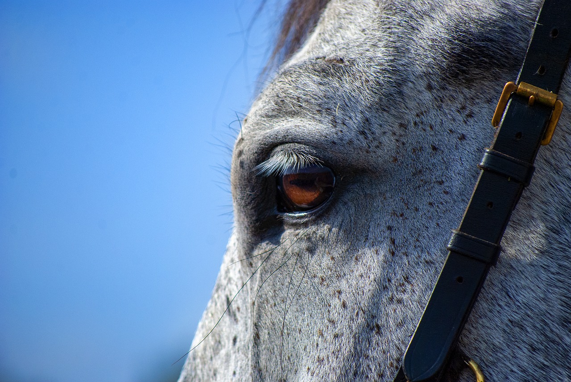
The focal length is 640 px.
Point (334,262) has a depth from the camera of 36 cm.
As the crow flies, the brass buckle located at (531,100) to the leather keeper loop located at (507,166) is 4 cm.
In this image, the depth of the leather keeper loop located at (507,166) is roughly 32 cm.
